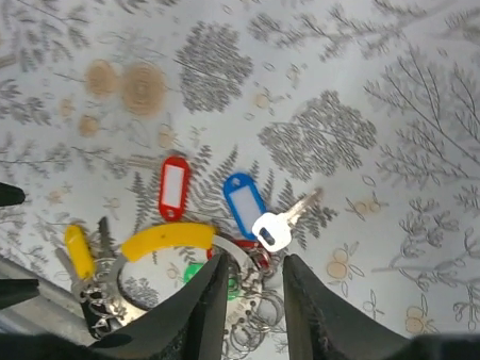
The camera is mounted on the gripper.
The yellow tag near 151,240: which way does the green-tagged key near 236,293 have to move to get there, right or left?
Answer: Left
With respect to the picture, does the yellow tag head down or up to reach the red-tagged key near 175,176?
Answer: Up
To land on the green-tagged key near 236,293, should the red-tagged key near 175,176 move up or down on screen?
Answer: Down
